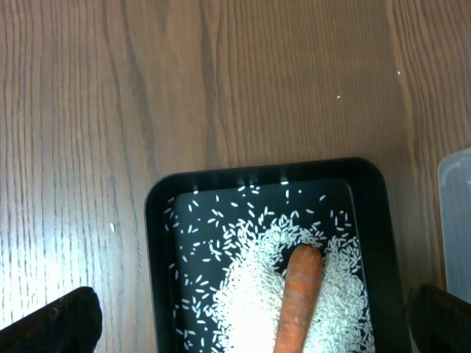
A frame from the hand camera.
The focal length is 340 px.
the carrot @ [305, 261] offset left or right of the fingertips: Right 4.3 cm
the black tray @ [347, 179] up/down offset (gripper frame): Down 5.4 cm
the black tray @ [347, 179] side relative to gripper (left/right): Right
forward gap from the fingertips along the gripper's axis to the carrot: 14.0 cm
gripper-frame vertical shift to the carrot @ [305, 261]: Down 9.8 cm
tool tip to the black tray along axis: 20.1 cm
